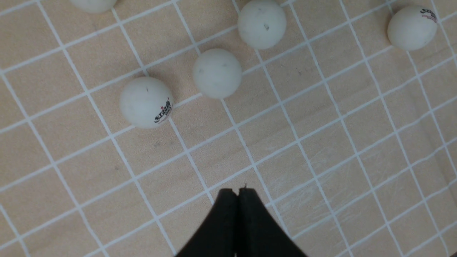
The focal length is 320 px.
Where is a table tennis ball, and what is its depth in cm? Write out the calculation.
Pixel: (413, 27)
Edges: (391, 19), (433, 36)
Span in pixels = sqrt((433 - 391)^2 + (36 - 19)^2) = 45 px
True span ≈ 3.9 cm
Distance = focal length * true span / span in pixels = 320 * 3.9 / 45 = 27.7 cm
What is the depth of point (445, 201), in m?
0.337
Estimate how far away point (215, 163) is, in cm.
28.2
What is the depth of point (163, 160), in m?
0.272
